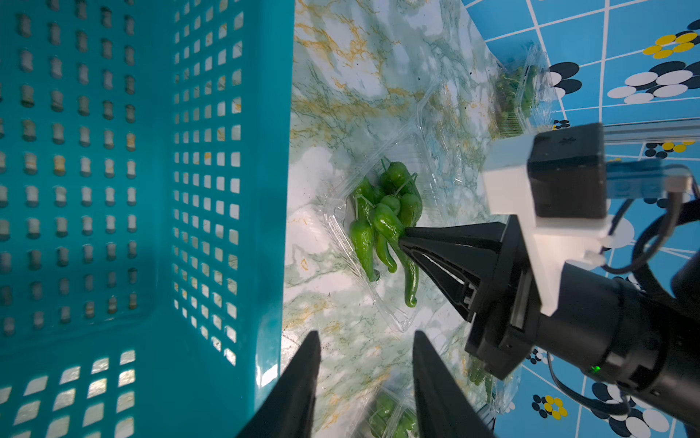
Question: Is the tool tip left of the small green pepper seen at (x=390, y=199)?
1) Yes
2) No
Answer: 1

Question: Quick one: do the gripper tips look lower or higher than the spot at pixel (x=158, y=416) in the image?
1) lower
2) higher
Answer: 2

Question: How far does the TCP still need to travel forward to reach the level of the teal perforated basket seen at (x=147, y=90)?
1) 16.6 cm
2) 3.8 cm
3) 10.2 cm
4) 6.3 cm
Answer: 3

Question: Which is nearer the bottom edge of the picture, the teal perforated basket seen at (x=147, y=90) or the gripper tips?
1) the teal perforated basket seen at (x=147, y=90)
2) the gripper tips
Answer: 2

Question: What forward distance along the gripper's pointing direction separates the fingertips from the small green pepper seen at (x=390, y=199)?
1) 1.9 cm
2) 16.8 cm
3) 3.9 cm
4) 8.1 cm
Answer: 2

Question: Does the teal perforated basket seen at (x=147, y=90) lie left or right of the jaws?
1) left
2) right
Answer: 1

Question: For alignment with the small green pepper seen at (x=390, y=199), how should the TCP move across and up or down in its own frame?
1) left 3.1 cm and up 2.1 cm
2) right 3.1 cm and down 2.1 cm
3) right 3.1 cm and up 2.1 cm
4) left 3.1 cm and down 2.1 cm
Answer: 2

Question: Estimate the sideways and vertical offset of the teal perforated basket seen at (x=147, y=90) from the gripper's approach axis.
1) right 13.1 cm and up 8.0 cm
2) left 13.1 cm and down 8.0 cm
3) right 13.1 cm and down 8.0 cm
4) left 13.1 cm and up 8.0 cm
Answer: 4

